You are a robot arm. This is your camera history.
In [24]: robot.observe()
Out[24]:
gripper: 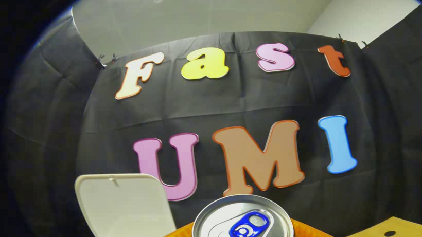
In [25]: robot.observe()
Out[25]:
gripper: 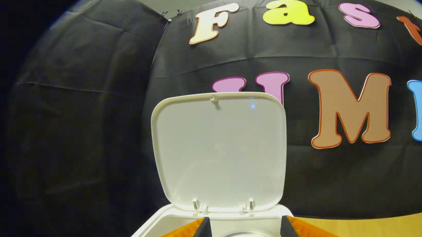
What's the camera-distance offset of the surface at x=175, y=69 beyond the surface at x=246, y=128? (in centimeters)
59.7
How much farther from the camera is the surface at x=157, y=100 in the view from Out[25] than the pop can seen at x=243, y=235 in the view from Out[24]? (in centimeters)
73.2
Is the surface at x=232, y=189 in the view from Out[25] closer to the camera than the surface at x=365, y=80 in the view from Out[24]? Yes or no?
Yes.
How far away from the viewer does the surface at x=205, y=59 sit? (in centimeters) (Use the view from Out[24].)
79.6
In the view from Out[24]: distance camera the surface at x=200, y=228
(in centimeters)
9.2
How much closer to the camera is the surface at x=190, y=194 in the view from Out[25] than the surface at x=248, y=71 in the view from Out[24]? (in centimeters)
47.8
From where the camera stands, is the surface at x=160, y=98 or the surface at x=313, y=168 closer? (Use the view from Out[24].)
surface at x=313, y=168
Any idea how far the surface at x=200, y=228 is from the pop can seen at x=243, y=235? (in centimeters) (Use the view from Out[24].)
3.2
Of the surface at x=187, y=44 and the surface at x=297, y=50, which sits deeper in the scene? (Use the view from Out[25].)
surface at x=187, y=44
